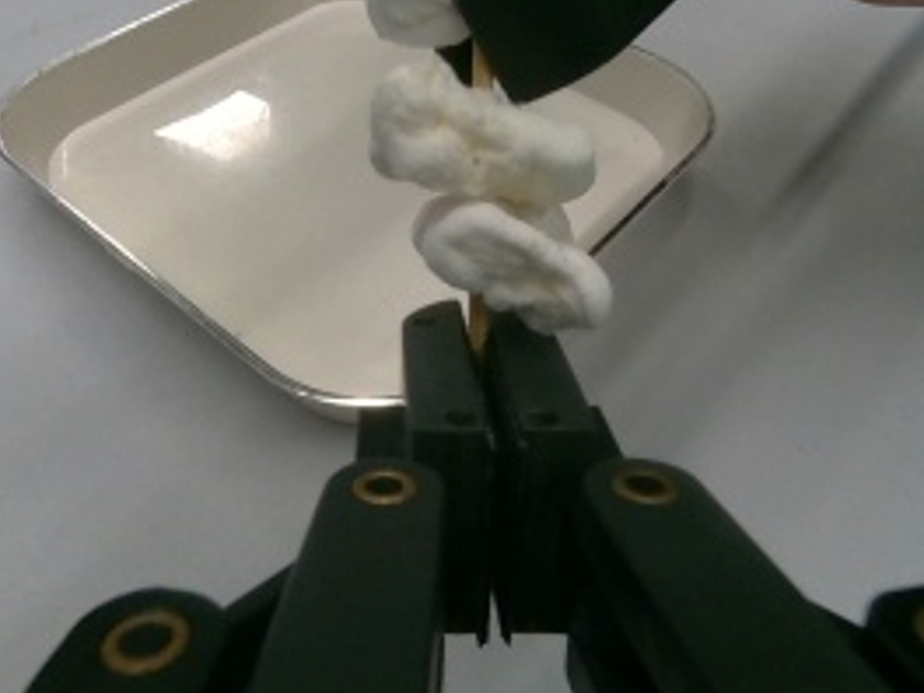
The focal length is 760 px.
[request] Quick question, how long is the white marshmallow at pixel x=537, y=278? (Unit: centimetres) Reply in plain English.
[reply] About 2.5 cm, I think.
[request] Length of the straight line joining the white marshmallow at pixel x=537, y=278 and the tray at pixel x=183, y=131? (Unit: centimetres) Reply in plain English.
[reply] My estimate is 15.8 cm.
